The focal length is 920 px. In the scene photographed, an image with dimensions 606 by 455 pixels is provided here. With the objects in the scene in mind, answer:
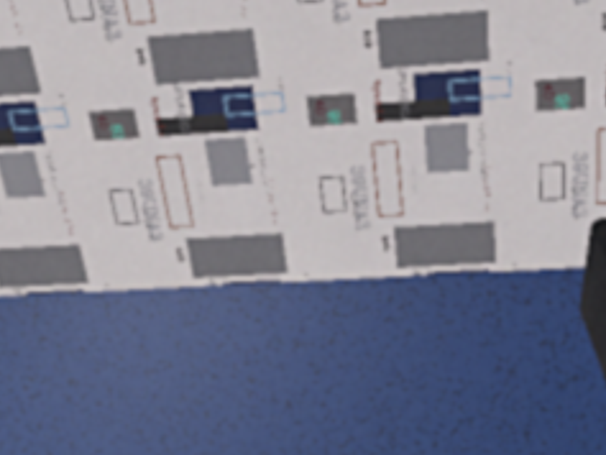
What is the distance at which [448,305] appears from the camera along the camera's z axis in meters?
0.247

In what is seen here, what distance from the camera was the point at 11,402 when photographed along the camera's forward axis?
0.916 ft

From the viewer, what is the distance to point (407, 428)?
0.268 m

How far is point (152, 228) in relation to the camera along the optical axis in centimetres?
23.4

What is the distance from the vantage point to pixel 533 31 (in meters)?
0.200

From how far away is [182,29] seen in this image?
0.209 m

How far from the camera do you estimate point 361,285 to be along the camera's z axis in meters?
0.247
